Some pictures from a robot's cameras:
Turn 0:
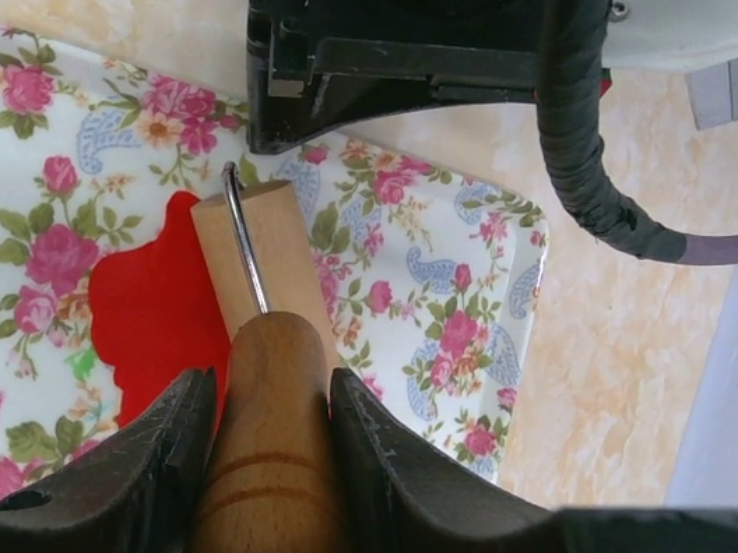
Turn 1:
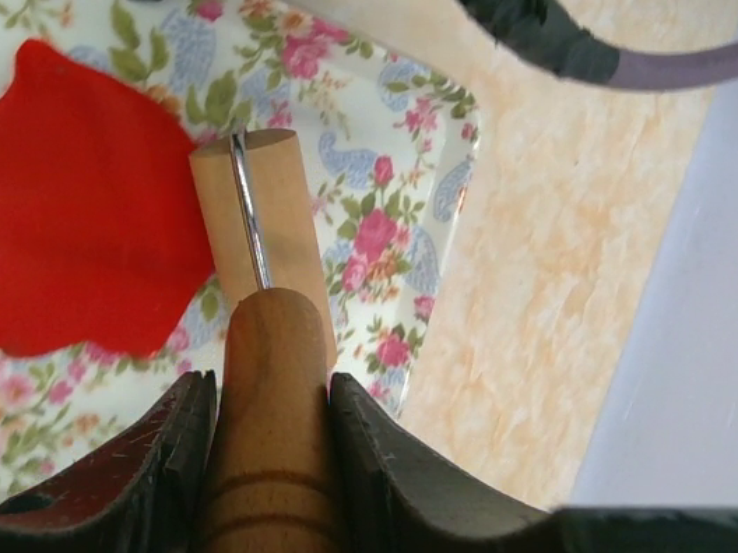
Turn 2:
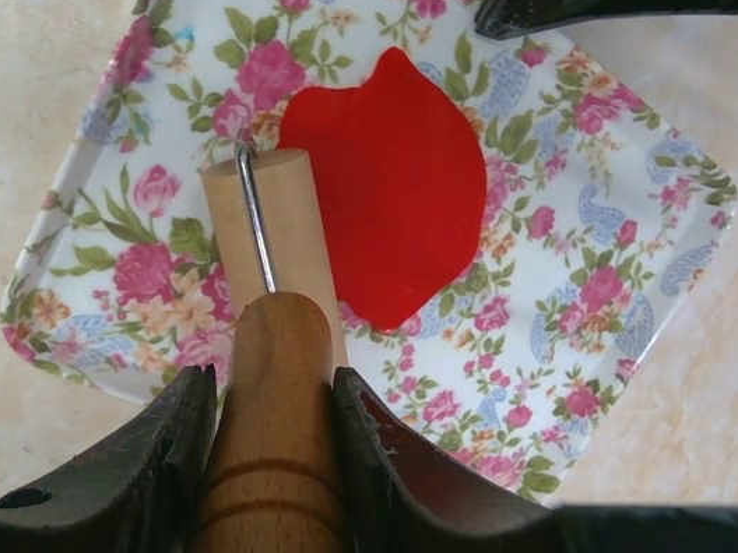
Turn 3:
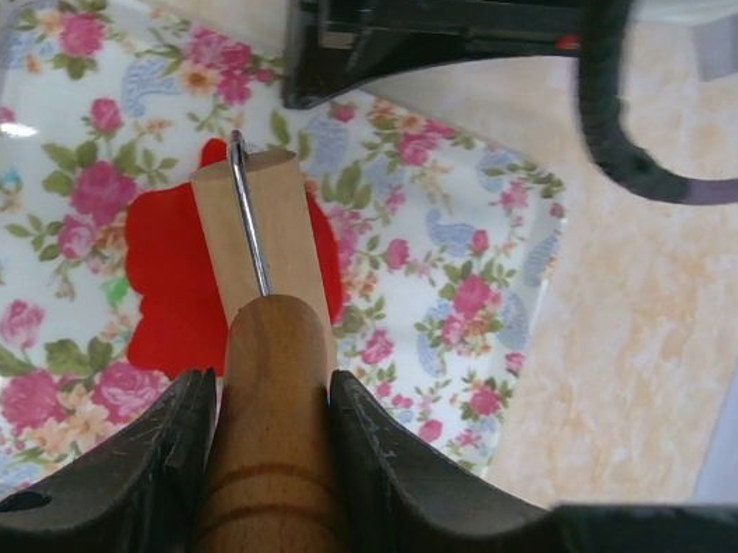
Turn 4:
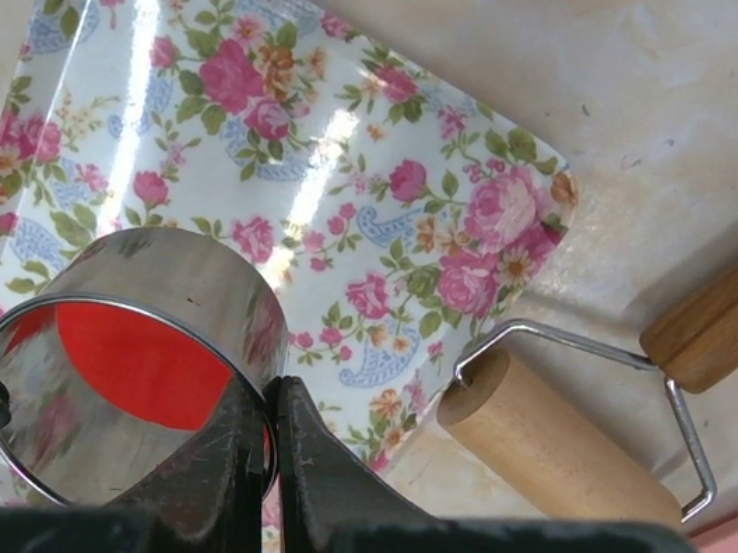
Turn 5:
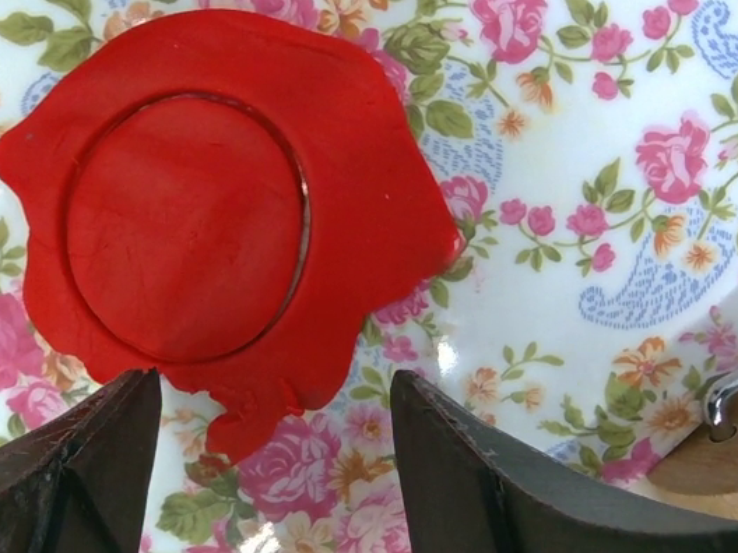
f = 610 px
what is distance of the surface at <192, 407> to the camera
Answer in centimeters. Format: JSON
{"value_cm": 15.4}
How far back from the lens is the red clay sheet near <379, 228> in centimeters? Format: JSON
{"value_cm": 15.1}
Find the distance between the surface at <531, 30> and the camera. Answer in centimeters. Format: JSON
{"value_cm": 15.3}
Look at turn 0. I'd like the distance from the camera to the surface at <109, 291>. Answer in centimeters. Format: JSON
{"value_cm": 22.3}
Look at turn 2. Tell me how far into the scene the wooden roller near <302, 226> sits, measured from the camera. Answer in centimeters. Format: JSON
{"value_cm": 21.3}
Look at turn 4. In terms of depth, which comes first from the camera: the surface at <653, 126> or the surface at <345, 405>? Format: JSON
{"value": "surface at <653, 126>"}
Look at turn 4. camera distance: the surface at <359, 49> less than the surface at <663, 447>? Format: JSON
{"value": true}
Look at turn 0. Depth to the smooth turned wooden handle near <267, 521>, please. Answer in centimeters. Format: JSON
{"value_cm": 8.6}
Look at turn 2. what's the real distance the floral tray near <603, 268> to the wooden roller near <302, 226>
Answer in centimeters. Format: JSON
{"value_cm": 18.4}
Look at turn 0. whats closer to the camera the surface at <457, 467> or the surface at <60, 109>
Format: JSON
{"value": "surface at <457, 467>"}
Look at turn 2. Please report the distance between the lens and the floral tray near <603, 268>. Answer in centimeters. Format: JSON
{"value_cm": 32.9}
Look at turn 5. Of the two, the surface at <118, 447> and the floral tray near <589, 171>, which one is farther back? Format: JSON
{"value": "floral tray near <589, 171>"}
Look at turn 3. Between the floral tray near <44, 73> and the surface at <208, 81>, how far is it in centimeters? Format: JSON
{"value_cm": 6.6}
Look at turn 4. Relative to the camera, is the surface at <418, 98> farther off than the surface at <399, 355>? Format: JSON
{"value": false}
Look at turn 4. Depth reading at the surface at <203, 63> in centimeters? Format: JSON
{"value_cm": 23.1}
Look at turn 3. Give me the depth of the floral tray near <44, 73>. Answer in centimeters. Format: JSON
{"value_cm": 22.0}
